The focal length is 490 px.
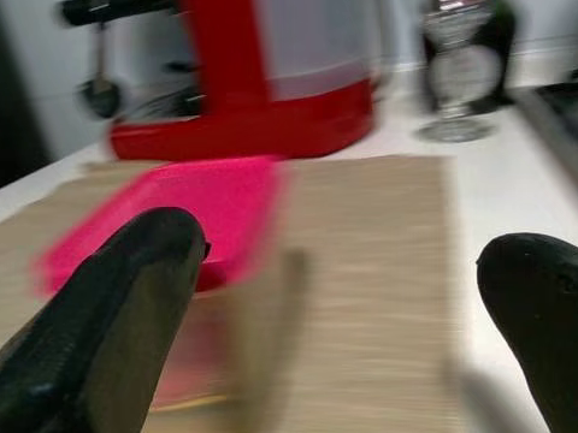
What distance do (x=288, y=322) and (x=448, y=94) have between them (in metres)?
0.337

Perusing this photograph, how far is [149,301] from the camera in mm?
76

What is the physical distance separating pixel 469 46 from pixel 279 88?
0.577 feet

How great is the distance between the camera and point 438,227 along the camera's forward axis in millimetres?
271

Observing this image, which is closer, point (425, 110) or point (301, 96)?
point (301, 96)

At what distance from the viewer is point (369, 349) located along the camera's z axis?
0.186 metres

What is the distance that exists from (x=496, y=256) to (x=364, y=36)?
377 mm

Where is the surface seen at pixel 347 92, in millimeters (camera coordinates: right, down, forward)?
(51, -109, 422)

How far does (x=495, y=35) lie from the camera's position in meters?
0.434

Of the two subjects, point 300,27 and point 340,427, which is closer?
point 340,427

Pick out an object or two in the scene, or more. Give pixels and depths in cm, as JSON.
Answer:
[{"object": "bottle", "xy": [469, 33], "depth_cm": 39.7}]

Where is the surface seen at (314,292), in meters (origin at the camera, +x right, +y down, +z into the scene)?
(0.012, 0.035, 0.227)

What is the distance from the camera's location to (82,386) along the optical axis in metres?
0.057

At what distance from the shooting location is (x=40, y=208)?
40.2 cm

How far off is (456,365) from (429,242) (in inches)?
3.64

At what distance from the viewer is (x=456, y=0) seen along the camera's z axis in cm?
40.3

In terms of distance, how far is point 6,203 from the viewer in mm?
435

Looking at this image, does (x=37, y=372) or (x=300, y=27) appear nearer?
(x=37, y=372)
